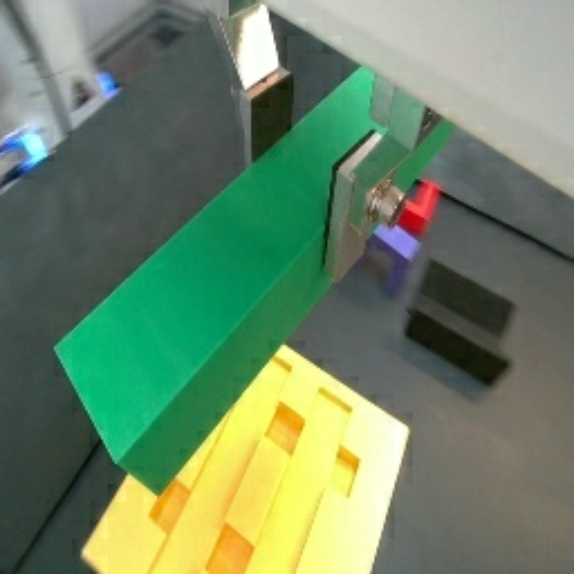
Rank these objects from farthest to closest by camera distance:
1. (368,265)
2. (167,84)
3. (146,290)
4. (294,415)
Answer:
(368,265) → (167,84) → (294,415) → (146,290)

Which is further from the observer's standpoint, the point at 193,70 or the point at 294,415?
the point at 193,70

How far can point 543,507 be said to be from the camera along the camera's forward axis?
0.383m

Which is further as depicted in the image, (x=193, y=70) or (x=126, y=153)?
(x=193, y=70)

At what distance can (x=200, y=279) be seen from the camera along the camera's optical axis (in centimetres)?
12.8

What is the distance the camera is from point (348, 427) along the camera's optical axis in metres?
0.366

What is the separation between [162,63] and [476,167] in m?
0.496

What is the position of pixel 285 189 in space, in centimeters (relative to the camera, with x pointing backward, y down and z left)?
(-14.9, -3.2, -0.2)

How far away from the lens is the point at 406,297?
0.505 meters

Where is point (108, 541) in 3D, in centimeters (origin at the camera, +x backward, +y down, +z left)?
(-31.2, 17.0, 15.4)

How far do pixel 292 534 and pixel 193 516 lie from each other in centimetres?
9.4

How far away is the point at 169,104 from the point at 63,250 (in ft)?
0.659

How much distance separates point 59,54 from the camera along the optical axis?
47.3cm

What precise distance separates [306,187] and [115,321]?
84 millimetres

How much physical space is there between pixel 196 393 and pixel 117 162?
380 millimetres

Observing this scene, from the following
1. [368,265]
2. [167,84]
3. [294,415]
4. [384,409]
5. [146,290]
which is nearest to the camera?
[146,290]

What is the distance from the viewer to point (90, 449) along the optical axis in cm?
39.3

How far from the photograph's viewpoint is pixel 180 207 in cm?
48.2

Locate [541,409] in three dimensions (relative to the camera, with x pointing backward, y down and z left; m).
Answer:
(-0.434, 0.112, -0.326)

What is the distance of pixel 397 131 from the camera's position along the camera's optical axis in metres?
0.114

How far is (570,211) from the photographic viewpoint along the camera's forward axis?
51.5 cm

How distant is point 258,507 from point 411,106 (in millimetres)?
303

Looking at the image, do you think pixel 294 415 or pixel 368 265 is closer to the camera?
pixel 294 415
